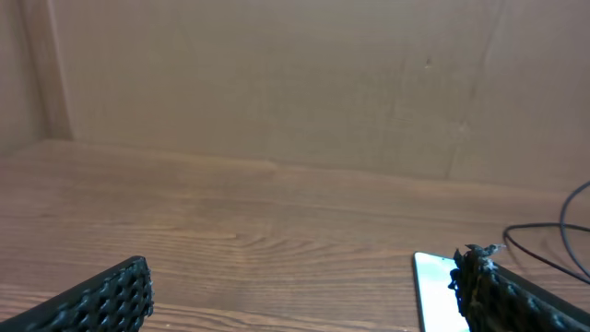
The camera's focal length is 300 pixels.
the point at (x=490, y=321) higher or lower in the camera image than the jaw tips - lower
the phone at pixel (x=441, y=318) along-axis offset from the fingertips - 13.6cm
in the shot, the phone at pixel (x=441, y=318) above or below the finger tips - below
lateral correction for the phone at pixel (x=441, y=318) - right
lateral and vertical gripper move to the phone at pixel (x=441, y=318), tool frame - right by 15.1cm, down by 20.4cm
